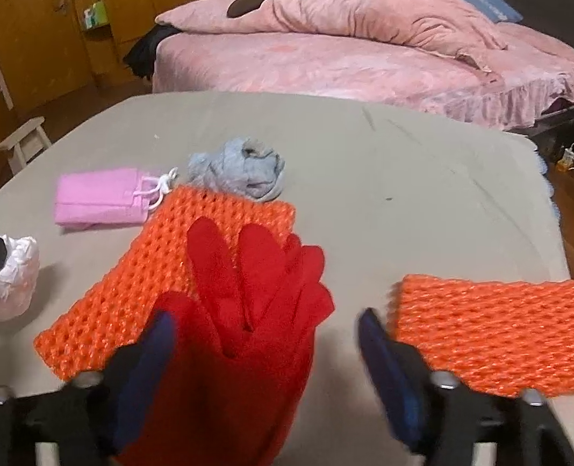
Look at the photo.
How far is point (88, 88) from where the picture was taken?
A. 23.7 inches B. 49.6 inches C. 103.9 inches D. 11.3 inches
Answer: C
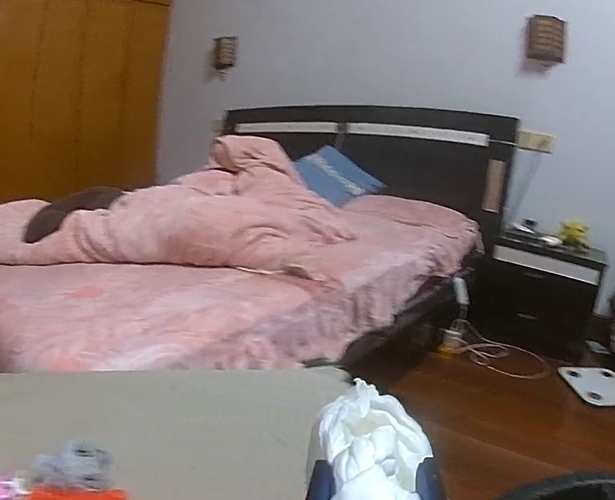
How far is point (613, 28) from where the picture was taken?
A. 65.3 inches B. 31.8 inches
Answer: A
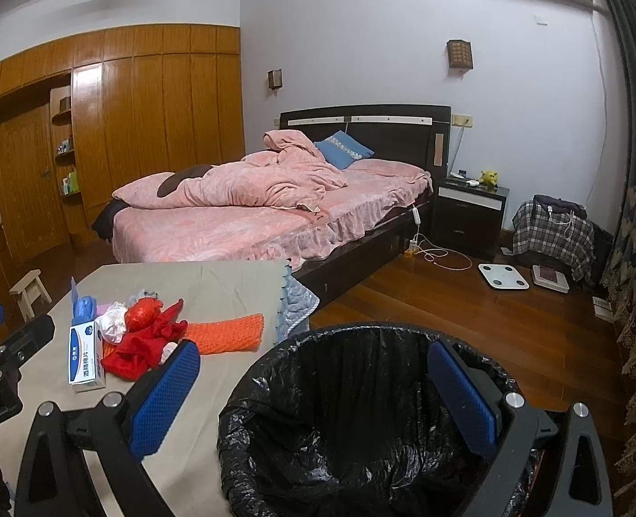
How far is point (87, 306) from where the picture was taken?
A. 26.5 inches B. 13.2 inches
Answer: B
